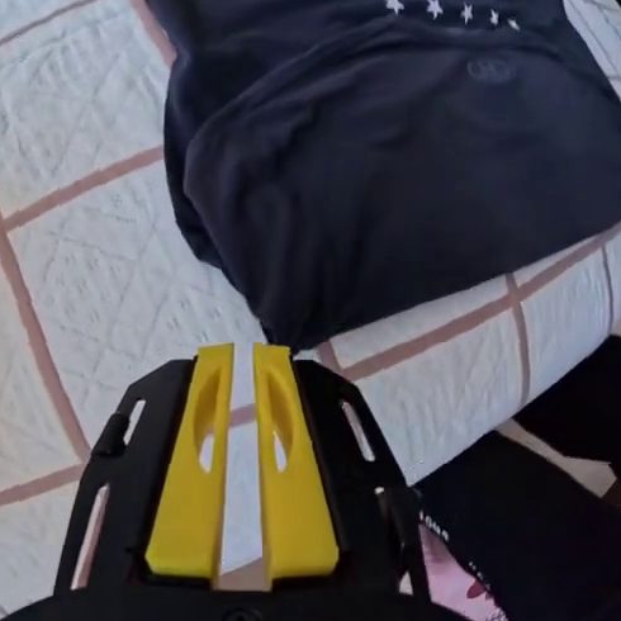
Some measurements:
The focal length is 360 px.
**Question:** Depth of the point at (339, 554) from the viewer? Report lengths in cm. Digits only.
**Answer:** 6.1

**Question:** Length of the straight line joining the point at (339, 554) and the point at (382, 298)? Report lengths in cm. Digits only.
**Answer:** 18.0

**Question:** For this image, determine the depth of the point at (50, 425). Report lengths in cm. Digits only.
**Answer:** 17.2

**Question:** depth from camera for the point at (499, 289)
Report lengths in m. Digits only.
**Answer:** 0.266

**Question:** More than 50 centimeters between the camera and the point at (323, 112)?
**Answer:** No.

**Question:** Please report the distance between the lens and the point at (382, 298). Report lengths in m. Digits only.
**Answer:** 0.228

